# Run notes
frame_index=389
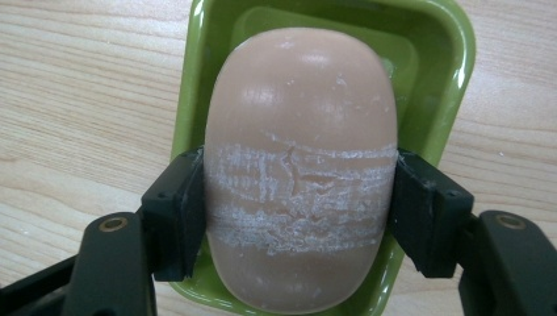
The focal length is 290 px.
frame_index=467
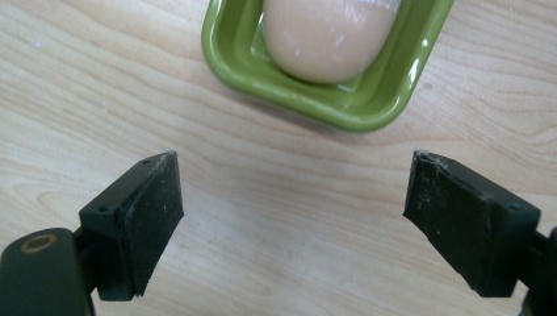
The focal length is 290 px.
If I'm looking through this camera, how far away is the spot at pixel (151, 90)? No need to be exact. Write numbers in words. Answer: sixteen centimetres
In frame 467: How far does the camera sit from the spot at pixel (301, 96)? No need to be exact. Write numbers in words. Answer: twelve centimetres
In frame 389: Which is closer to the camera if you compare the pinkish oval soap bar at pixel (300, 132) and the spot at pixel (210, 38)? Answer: the pinkish oval soap bar at pixel (300, 132)
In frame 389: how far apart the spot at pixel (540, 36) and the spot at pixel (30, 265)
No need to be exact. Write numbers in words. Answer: twenty-eight centimetres
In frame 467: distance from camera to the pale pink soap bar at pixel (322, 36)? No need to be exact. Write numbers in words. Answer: twelve centimetres
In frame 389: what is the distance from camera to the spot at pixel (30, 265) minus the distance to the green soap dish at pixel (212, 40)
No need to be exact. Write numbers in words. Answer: seven centimetres
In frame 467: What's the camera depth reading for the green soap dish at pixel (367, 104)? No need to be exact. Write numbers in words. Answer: thirteen centimetres
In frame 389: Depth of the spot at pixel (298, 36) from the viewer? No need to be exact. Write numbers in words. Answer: eight centimetres
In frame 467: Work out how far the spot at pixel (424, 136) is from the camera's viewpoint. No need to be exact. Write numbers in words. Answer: sixteen centimetres
